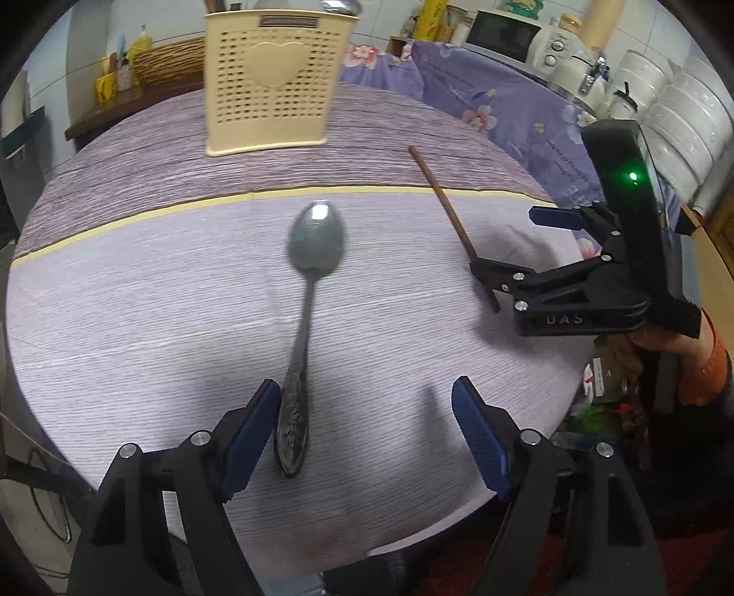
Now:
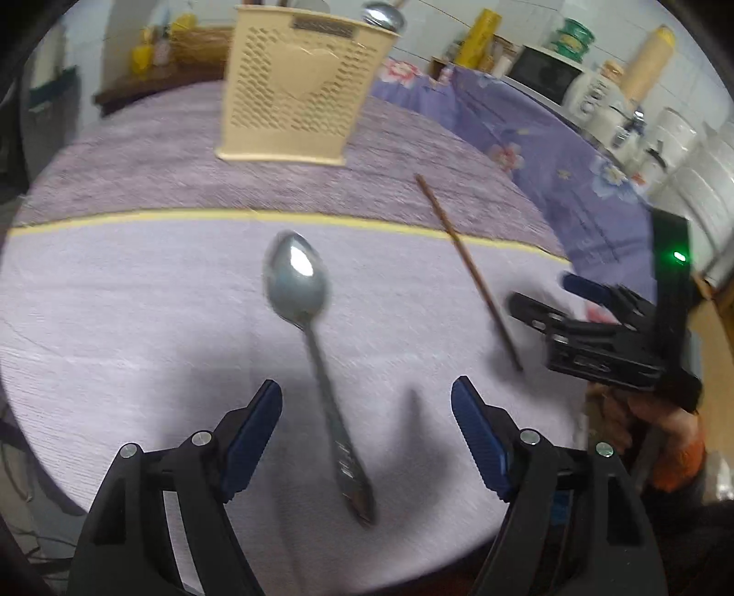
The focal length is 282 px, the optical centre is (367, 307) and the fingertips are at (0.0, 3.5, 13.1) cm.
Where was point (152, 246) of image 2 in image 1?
[162, 238]
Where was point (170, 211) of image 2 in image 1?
[172, 206]
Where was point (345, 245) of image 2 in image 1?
[343, 209]
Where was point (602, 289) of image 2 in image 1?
[575, 214]
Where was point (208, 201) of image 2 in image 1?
[208, 192]
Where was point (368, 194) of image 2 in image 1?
[354, 165]
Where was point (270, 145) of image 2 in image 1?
[255, 136]
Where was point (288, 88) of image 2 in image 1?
[264, 81]
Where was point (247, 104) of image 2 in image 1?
[229, 101]
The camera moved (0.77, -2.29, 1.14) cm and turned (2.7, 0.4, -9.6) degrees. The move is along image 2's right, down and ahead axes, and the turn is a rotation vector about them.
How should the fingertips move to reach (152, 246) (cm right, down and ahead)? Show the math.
In image 1: (162, 238)
Lens distortion: too large to triangulate
Estimated depth ≈ 13.9 cm
Right of the camera ≈ -13.8 cm
Down from the camera ≈ -3.9 cm
From the fingertips = (right, down, depth) - fingertips = (-13.8, -3.9, 13.9) - (0.0, 3.5, 13.1) = (-13.8, -7.4, 0.8) cm
Would the fingertips close on that exact spot? no
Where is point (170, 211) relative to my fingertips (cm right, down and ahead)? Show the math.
In image 1: (172, 206)
Lens distortion: too large to triangulate
Estimated depth ≈ 15.9 cm
Right of the camera ≈ -14.3 cm
Down from the camera ≈ -7.0 cm
From the fingertips = (right, down, depth) - fingertips = (-14.3, -7.0, 15.9) - (0.0, 3.5, 13.1) = (-14.3, -10.5, 2.8) cm
Would the fingertips close on that exact spot? no
